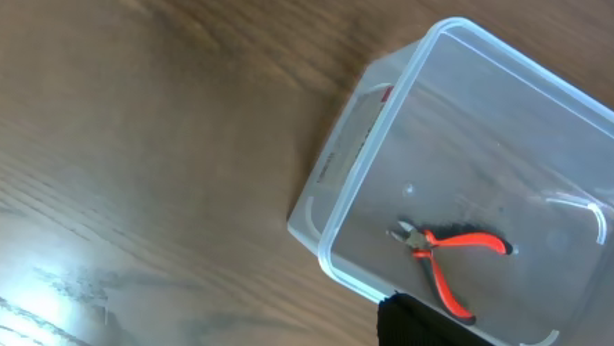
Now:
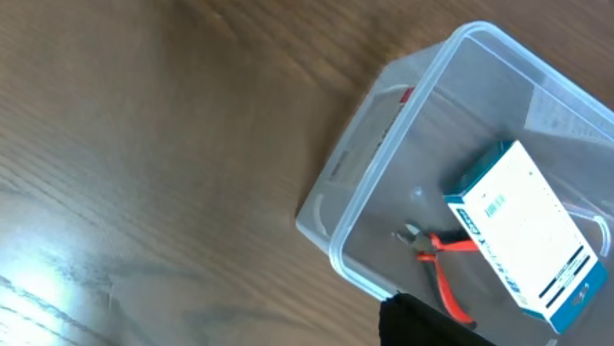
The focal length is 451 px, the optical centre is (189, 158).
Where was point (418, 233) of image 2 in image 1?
[412, 229]
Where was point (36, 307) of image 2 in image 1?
[33, 325]
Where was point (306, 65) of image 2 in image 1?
[289, 69]
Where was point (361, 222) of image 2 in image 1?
[349, 222]
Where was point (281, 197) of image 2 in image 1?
[272, 201]
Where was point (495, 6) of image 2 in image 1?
[475, 0]
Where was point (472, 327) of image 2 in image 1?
[471, 322]
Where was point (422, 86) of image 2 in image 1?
[401, 84]
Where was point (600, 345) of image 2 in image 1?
[604, 334]
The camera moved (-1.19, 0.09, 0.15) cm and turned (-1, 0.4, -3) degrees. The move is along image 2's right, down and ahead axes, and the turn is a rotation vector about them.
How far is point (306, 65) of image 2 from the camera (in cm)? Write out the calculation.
Match in image 1: (289, 69)
Lens distortion: small
Without the rotation = (289, 69) rotated by (1, -0.4, 3) degrees = (291, 66)
Parallax in x = 291 - 306 = -15 px
Pixels from centre = 291 - 189 = 102 px
Depth = (focal length * move right - pixels from centre * move ahead) / parallax = (451 * (-1.19) - 102 * 0.15) / (-15) = (-536.69 - 15.3) / (-15) = -551.99 / (-15) = 36.8 cm
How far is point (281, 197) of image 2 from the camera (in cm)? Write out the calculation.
Match in image 1: (272, 201)
Lens distortion: small
Without the rotation = (272, 201) rotated by (1, -0.4, 3) degrees = (266, 197)
Parallax in x = 266 - 281 = -15 px
Pixels from centre = 266 - 189 = 77 px
Depth = (focal length * move right - pixels from centre * move ahead) / parallax = (451 * (-1.19) - 77 * 0.15) / (-15) = (-536.69 - 11.55) / (-15) = -548.24 / (-15) = 36.5 cm
